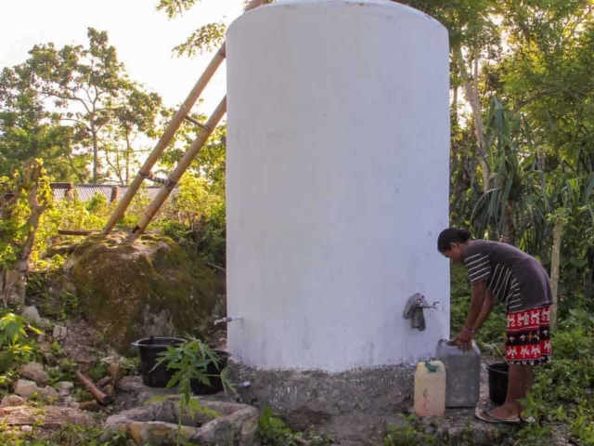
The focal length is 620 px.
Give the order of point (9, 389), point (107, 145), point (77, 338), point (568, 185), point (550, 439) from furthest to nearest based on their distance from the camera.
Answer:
point (107, 145) → point (568, 185) → point (77, 338) → point (9, 389) → point (550, 439)

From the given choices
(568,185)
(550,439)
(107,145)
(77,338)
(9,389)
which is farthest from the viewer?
(107,145)

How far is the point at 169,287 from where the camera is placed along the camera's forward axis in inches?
258

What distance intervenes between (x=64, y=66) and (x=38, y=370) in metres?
23.0

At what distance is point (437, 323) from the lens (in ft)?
16.7

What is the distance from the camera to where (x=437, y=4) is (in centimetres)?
860

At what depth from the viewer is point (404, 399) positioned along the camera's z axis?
4688 mm

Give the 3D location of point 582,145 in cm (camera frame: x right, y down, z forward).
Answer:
(406, -110, 881)

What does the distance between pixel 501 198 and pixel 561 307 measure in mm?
1631

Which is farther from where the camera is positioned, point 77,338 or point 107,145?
point 107,145

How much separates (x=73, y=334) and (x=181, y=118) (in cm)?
264

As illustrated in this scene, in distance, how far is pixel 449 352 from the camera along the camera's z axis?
450cm

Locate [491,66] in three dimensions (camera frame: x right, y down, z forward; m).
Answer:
(5.14, -4.13, 16.38)

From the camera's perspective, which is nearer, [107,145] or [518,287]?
[518,287]

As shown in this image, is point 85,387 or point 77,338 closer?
point 85,387

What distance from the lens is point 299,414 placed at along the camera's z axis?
454cm

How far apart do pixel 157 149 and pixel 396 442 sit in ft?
15.1

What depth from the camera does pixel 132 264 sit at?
6.49 m

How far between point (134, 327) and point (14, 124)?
74.2 feet

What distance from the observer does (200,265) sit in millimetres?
7555

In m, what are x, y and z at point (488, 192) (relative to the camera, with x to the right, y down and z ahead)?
(2.12, -0.33, 6.84)

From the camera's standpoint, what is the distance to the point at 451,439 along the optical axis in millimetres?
4031

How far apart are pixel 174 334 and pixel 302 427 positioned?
2.36 meters
